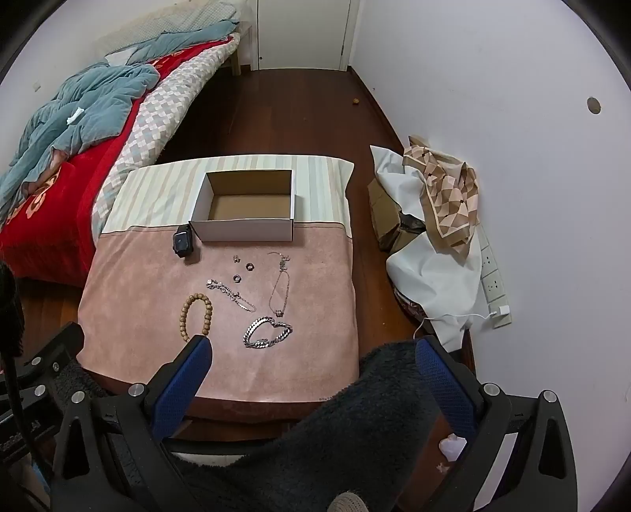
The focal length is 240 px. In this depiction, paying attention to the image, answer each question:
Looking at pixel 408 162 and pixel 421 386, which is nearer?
pixel 421 386

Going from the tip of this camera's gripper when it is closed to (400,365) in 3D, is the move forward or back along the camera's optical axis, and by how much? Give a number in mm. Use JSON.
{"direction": "forward", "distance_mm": 170}

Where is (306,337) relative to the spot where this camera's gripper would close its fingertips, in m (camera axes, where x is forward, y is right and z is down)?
(0.245, -0.014, 0.074)

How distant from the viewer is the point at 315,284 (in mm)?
412

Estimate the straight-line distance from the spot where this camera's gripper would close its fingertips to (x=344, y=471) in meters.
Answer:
0.239

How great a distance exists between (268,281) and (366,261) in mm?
603

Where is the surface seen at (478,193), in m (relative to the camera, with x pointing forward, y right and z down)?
(0.671, 0.566, -0.255)

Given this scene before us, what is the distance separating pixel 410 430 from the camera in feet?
0.782

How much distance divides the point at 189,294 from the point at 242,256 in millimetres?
118

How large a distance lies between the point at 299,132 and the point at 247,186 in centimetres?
102.1

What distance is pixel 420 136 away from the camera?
968 mm

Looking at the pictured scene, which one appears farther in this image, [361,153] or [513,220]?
[361,153]

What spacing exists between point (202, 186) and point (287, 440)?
17.52 inches

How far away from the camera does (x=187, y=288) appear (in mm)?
387

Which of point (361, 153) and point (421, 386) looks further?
point (361, 153)

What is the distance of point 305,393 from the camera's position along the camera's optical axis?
337 mm

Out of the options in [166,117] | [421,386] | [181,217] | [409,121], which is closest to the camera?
[421,386]

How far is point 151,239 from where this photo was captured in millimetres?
418

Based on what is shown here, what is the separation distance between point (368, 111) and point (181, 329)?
5.745ft

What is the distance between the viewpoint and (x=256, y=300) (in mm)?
391

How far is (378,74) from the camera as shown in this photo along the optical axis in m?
1.249

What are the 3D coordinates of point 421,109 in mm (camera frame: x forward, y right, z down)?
(907, 517, -765)

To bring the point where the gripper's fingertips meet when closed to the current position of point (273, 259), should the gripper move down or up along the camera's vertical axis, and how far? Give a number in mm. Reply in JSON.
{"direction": "up", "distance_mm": 51}

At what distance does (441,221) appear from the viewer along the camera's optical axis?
0.718 m

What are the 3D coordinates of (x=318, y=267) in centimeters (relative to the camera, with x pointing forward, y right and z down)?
(42.6, 0.7, -0.1)

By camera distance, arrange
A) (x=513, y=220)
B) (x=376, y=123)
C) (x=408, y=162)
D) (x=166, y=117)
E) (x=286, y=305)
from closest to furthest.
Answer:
(x=286, y=305) → (x=513, y=220) → (x=166, y=117) → (x=408, y=162) → (x=376, y=123)

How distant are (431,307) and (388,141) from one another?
1.107m
